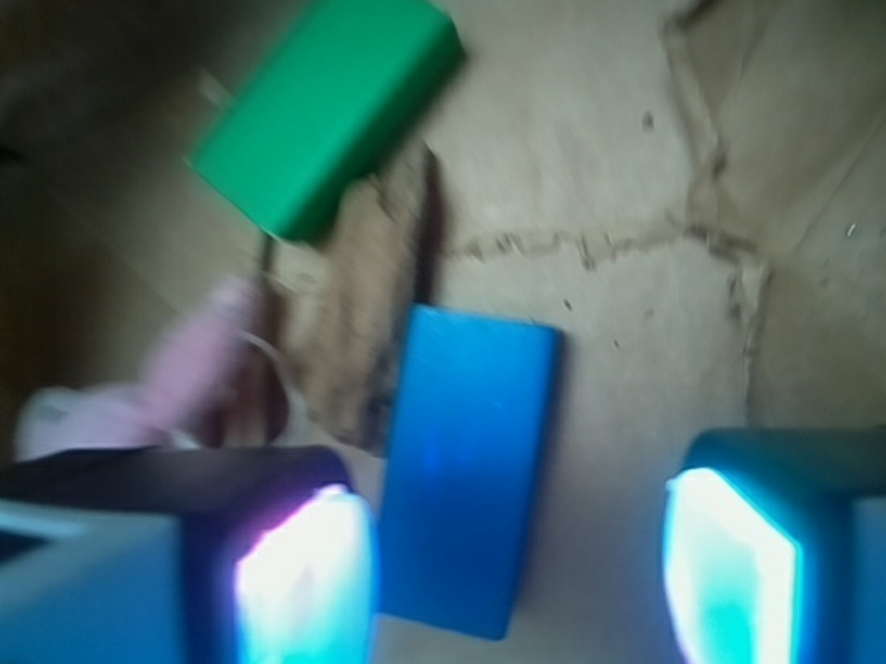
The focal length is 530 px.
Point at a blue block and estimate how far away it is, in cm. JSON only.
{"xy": [467, 468], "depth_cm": 10.2}
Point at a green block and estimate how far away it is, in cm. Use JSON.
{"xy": [330, 95], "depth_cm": 11.3}
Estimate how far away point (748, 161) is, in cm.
10.1
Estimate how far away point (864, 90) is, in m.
0.10
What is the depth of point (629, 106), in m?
0.11
